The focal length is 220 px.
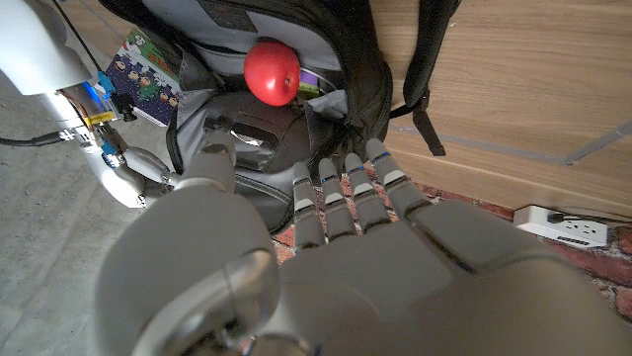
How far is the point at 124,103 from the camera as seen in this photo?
342 millimetres

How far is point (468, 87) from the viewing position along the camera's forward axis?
32.4 cm

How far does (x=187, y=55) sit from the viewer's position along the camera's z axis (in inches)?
14.21

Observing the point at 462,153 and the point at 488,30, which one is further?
the point at 462,153

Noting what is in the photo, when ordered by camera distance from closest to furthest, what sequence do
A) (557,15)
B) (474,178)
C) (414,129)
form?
1. (557,15)
2. (414,129)
3. (474,178)

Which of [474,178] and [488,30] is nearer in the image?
[488,30]

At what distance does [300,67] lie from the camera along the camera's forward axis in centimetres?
31.8

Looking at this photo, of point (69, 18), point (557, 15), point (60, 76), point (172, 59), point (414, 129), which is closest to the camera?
point (557, 15)

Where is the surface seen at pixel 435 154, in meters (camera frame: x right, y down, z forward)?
(0.285, -0.060, 0.502)

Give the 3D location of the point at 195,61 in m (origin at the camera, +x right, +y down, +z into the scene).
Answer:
(-0.195, -0.188, 0.370)

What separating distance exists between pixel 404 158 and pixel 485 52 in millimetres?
325

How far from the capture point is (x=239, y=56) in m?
0.355

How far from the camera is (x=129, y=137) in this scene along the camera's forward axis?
87.7cm

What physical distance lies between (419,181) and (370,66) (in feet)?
1.673

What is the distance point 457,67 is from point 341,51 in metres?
0.203

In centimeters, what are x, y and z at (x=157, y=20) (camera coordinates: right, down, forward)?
(-22.4, -21.8, 32.0)

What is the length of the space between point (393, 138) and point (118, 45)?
0.836 m

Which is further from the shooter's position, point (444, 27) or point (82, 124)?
point (82, 124)

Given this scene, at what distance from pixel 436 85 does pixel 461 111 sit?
2.76 inches

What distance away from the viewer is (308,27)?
0.193m

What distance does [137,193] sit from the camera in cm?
36.5

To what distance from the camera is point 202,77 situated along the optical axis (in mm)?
382

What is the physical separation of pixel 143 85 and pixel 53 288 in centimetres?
78.2
